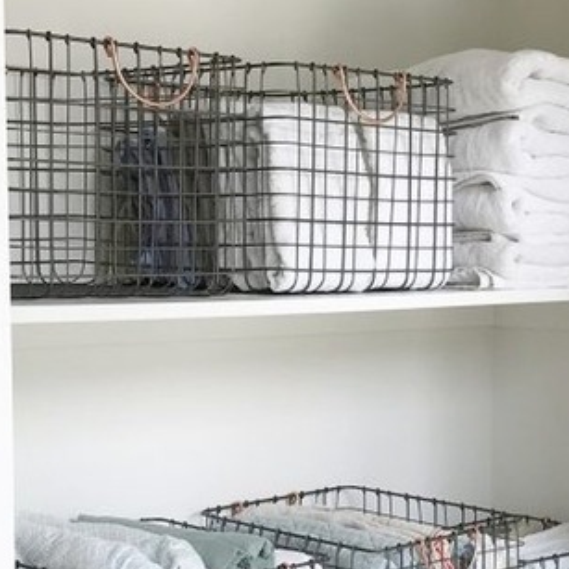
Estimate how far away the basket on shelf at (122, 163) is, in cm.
200.0
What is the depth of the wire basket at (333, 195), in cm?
199.2
